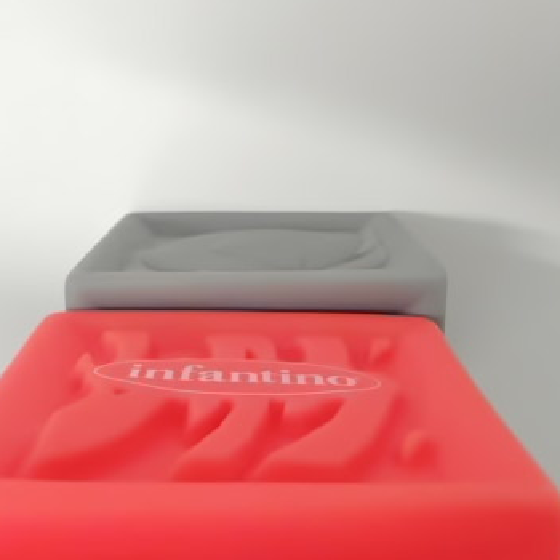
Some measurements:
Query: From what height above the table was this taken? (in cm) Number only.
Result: 16.1
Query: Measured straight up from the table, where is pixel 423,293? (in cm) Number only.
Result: 4.9
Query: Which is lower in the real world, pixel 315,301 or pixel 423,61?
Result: pixel 423,61
